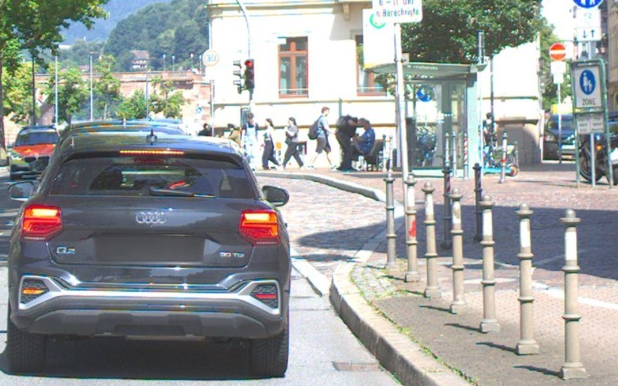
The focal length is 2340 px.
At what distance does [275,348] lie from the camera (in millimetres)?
14550

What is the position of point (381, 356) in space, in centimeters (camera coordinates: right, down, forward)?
(50, 113, 1630)

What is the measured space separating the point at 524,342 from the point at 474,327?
4.04 ft

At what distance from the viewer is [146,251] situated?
14111mm

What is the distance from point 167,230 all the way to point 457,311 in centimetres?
418

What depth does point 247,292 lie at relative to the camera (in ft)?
45.9

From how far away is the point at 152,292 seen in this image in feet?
45.6

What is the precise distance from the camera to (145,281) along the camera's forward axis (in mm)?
13832

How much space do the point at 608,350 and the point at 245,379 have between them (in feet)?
7.41

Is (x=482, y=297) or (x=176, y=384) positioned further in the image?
(x=482, y=297)

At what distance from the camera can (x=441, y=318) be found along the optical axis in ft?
56.2

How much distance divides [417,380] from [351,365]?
1.22 m

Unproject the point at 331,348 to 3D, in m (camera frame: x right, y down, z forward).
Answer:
(0.17, 1.13, 17.13)

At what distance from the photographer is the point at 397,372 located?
613 inches

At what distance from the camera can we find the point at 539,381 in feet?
42.4

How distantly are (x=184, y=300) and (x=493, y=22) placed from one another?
42032mm

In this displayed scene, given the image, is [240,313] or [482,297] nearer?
[240,313]

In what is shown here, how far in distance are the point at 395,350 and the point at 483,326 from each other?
2.08ft

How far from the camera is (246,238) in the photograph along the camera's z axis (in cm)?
1406

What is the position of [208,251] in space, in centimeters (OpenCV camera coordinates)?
(-60, 35, 1395)
